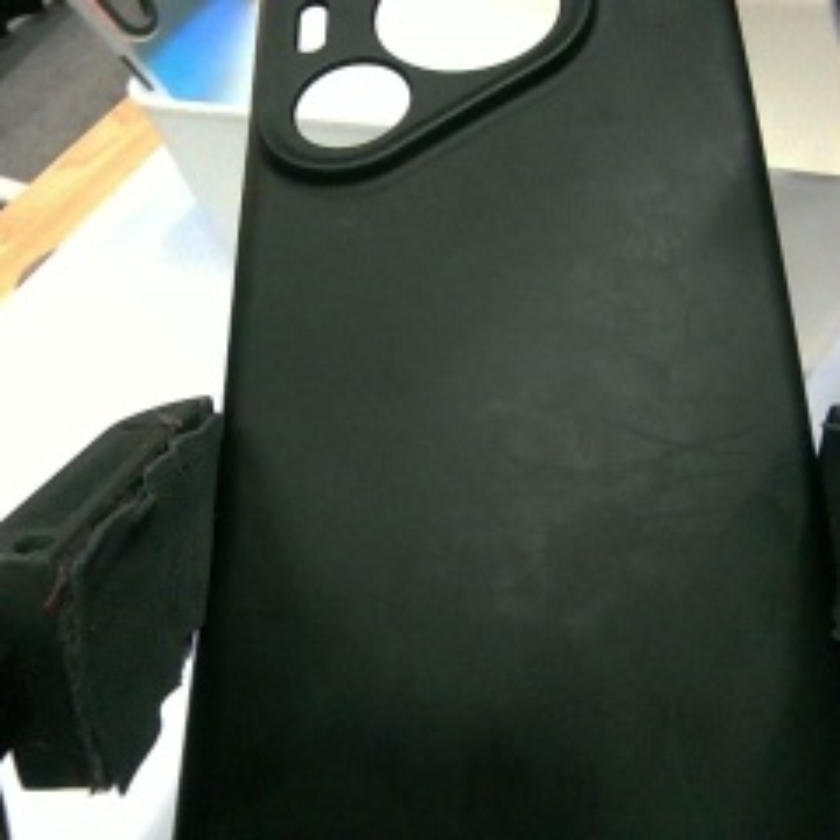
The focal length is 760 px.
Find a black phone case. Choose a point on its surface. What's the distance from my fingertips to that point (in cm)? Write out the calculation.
Where the fingertips would meet: pixel (514, 464), depth ~ 11.2 cm
Black phone case: pixel (523, 656), depth ~ 7.8 cm
Ahead = object depth - fingertip depth = 7.8 - 11.2 = -3.4 cm
Right of the fingertips ~ -0.2 cm
Down from the fingertips ~ 1.8 cm
Total distance = sqrt(ahead**2 + right**2 + down**2) = sqrt((-3.4)**2 + (-0.2)**2 + 1.8**2) = 3.9 cm
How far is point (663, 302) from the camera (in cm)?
9.2
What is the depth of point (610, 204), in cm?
9.7
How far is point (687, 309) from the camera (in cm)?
9.2
